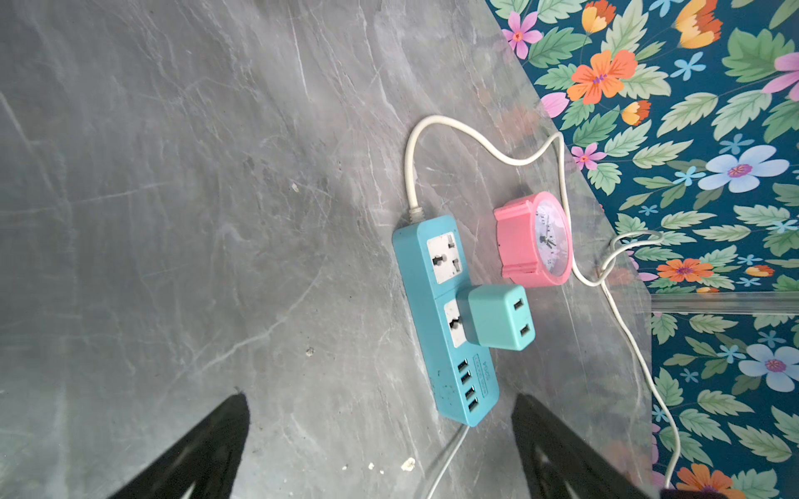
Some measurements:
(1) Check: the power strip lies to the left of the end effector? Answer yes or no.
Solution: No
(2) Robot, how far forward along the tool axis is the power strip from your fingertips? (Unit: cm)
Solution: 11.7 centimeters
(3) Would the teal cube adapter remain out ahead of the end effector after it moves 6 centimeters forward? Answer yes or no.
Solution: Yes
